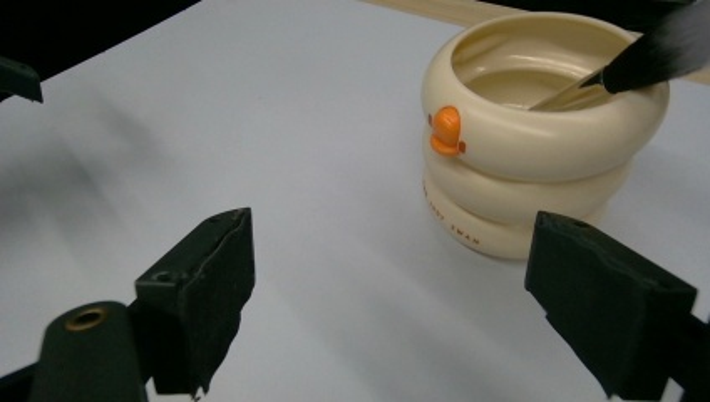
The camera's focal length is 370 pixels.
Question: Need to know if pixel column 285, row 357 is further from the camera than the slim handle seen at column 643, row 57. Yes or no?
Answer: yes

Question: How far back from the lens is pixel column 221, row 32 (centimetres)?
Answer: 45.5 centimetres

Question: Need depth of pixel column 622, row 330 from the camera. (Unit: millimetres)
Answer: 67 millimetres

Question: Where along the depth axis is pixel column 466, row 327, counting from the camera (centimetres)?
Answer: 18.8 centimetres

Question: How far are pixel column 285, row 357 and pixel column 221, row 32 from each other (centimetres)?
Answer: 41.5 centimetres

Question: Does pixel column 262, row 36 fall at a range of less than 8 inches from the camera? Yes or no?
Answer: no

